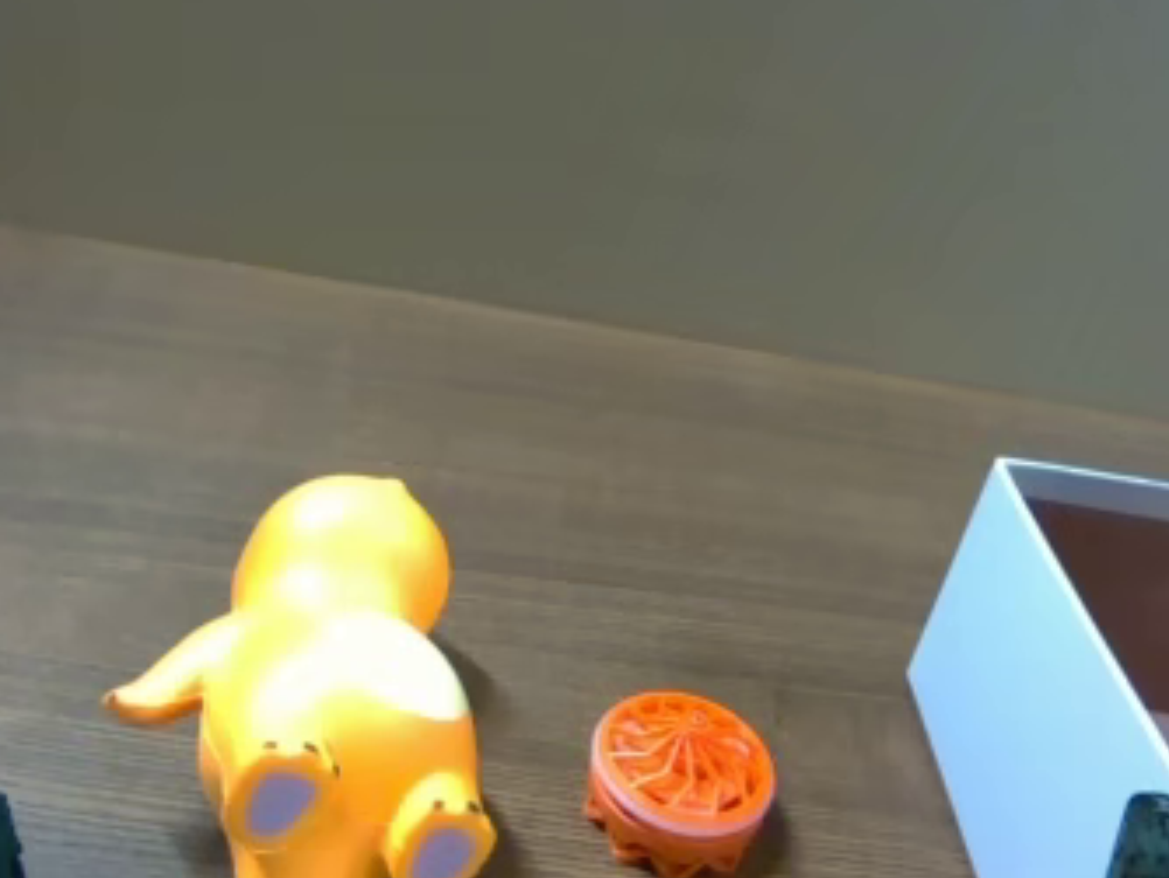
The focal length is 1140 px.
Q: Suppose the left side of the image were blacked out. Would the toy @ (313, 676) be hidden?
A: yes
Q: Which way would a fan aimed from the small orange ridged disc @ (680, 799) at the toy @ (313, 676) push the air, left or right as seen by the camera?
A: left
